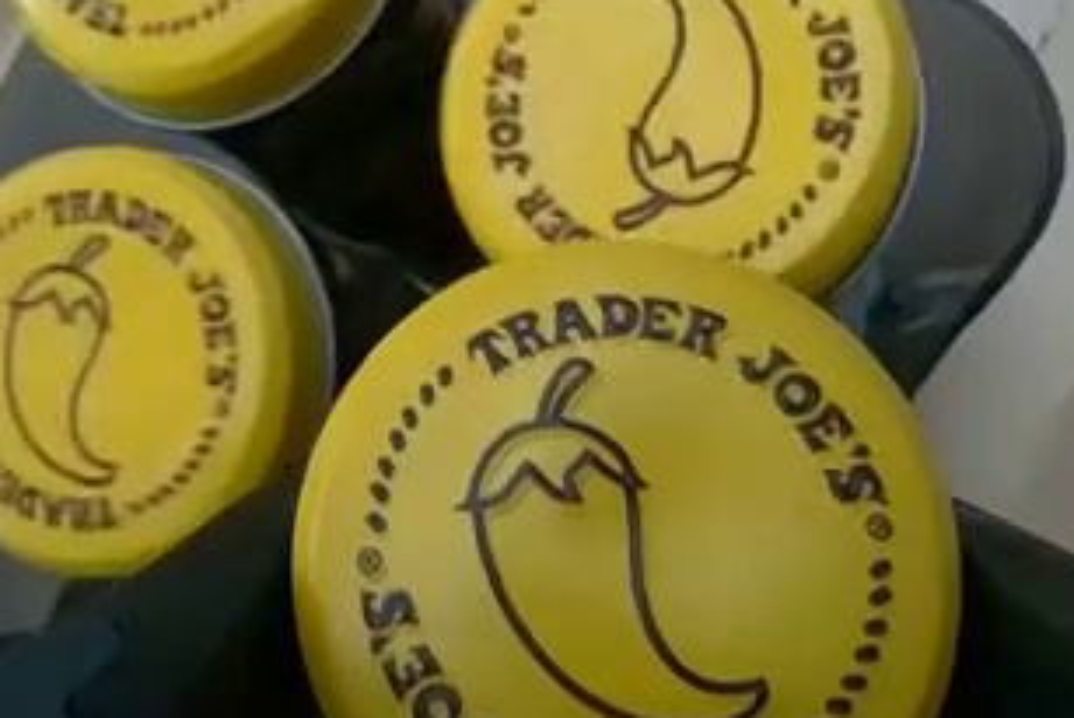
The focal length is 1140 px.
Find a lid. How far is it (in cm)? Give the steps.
Location: (631, 593)
Edge pixels: (319, 700), (929, 461)
Span in pixels = √((929 − 319)² + (700 − 461)²) = 655 px
Actual span ≈ 4.5 cm
Depth = focal length × actual span ÷ span in pixels = 1140 × 4.5 ÷ 655 = 7.8 cm
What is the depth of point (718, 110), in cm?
11.2
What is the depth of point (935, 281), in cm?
13.9
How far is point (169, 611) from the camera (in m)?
0.075
